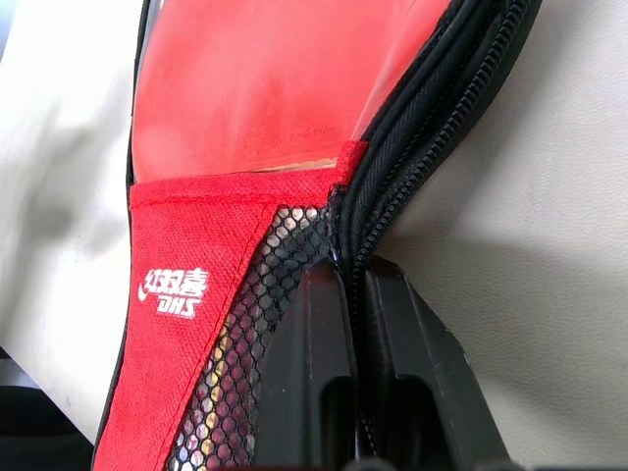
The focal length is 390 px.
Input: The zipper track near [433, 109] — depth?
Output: 8.1 centimeters
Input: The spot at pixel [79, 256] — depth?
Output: 24.8 centimeters
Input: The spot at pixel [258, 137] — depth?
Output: 13.0 centimeters
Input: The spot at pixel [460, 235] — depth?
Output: 9.9 centimeters
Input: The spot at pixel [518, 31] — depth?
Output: 7.9 centimeters
